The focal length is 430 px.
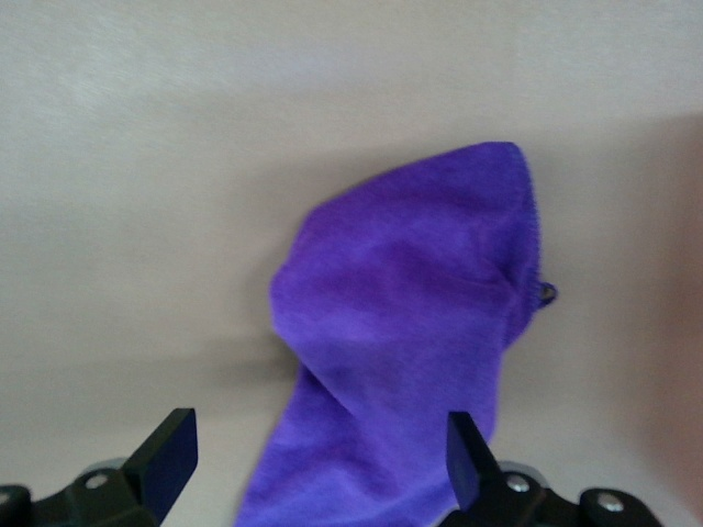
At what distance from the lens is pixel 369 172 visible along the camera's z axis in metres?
0.197

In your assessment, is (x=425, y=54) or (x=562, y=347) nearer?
(x=425, y=54)

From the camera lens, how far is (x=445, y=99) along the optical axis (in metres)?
0.190

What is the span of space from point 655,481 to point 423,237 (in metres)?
0.248

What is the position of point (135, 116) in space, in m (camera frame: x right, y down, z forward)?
(-0.092, -0.063, 0.178)

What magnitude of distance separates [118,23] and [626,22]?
0.712ft

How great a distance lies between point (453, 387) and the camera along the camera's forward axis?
0.191 m

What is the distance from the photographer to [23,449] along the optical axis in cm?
22.0

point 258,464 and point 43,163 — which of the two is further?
point 258,464

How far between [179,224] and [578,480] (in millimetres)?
285

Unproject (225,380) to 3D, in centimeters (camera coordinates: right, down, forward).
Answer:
(-6.7, 6.0, 22.1)

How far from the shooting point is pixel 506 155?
191 millimetres

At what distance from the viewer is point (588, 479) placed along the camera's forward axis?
27.2 cm

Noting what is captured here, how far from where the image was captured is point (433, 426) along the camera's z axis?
0.196m

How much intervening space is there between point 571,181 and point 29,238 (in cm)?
25.6

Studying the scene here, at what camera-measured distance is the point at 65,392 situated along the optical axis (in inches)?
8.38

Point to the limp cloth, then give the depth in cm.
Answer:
[406,374], 18.7 cm

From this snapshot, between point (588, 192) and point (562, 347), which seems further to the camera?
point (562, 347)
